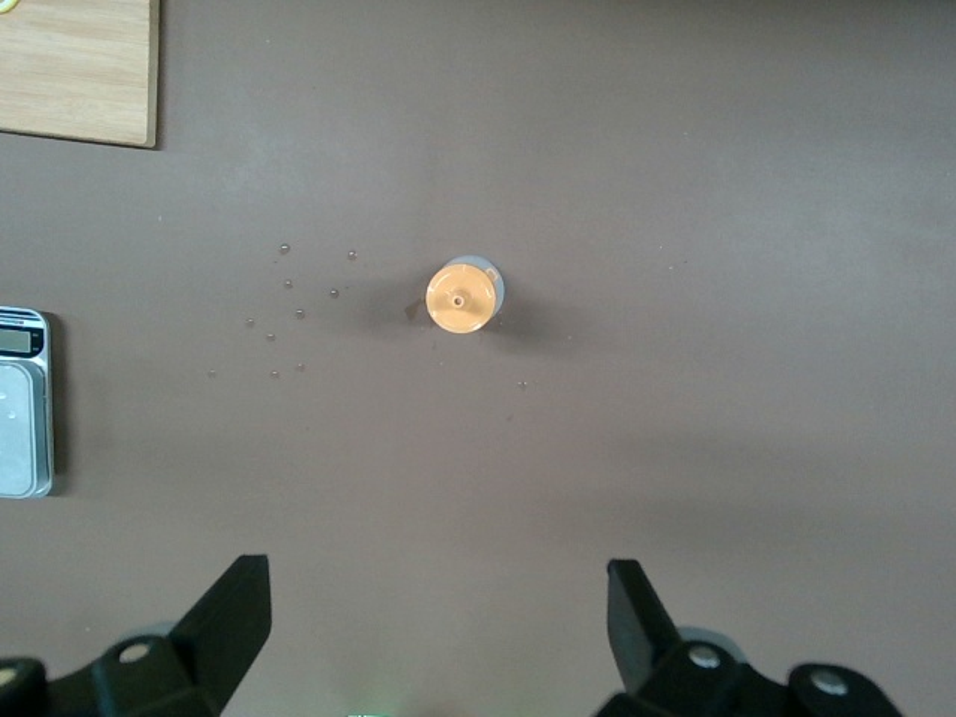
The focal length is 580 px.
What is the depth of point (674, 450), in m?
0.62
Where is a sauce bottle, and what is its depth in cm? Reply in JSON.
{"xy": [463, 295], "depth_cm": 42.8}
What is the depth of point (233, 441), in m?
0.63
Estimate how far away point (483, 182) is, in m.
0.58
